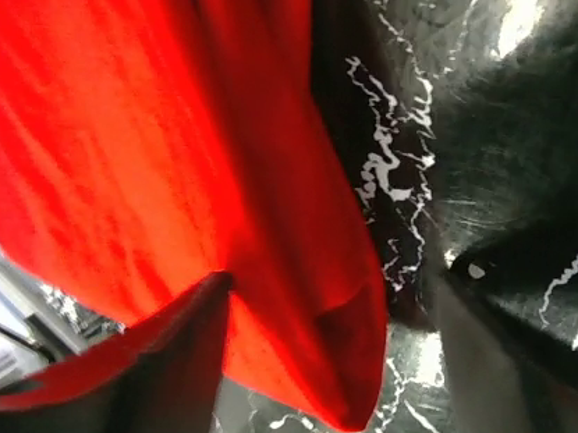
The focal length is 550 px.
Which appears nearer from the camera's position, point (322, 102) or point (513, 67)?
point (513, 67)

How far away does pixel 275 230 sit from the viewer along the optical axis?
0.137 metres

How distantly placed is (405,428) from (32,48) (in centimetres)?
19.1

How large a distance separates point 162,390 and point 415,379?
0.373 ft

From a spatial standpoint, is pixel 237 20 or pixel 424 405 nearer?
pixel 237 20

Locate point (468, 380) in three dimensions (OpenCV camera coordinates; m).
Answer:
(0.035, 0.032, 0.104)

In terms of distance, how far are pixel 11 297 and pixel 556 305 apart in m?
0.592

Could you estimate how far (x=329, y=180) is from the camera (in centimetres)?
13.8

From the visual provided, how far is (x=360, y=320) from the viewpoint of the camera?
0.155 metres

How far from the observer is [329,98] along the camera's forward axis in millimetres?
144

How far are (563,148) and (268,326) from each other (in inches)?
3.49

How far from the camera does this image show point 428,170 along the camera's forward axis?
13.3 cm

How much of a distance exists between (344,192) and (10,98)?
0.156 m

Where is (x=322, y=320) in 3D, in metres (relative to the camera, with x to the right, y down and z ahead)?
(0.009, 0.029, 0.149)

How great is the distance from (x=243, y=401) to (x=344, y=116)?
8.00 inches

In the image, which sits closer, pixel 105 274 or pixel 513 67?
pixel 513 67

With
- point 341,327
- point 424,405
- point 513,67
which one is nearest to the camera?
point 513,67

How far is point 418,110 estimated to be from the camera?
0.126m

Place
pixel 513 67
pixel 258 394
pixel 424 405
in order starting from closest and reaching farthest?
pixel 513 67 < pixel 424 405 < pixel 258 394

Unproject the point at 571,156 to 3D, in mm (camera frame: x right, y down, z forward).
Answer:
(57, -12, 106)

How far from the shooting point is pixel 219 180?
138 mm

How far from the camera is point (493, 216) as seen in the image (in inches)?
4.96

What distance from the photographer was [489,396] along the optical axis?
0.089m
